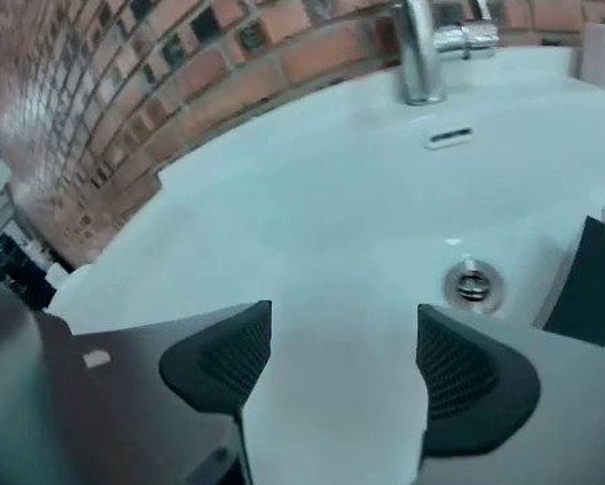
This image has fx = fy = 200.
### Does the surface at (396, 64) lie farther from the camera than the surface at (202, 137)? Return a boolean.
false

### What is the Euclidean distance between the surface at (244, 339) and the surface at (482, 119) in cm? Roughly is fine. Say it as you would aloud.
twenty-five centimetres

### closest to cam between the surface at (206, 44) and the surface at (515, 74)?
the surface at (515, 74)

